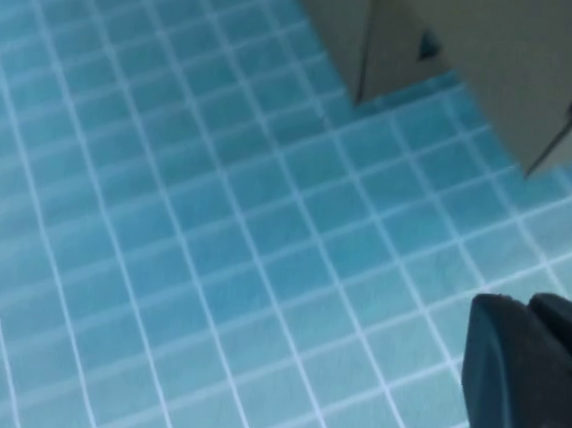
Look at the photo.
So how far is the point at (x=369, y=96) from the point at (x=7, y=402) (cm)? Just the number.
34.9
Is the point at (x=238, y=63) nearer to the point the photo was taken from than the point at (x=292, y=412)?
No
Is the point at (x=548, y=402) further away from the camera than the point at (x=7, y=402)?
No
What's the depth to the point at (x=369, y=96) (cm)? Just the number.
50.9
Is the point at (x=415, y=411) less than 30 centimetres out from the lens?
No
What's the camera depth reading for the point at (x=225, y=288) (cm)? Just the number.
46.2
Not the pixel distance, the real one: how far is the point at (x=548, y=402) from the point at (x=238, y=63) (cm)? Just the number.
48.8
